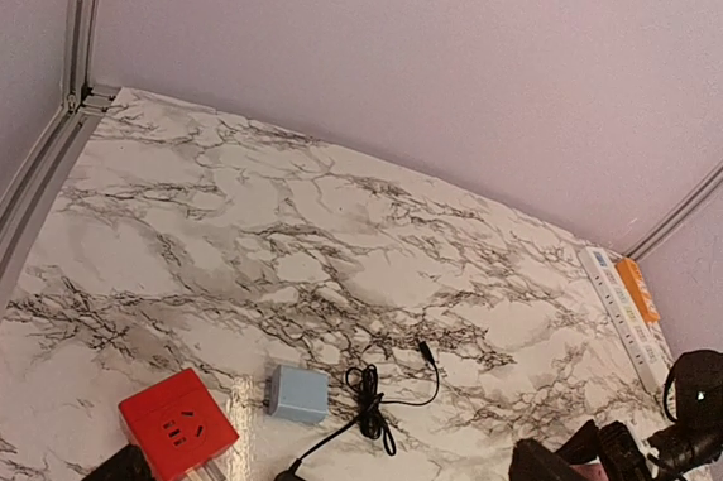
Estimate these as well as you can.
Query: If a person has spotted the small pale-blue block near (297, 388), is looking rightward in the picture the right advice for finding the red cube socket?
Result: no
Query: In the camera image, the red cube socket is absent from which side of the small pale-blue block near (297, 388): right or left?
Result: right
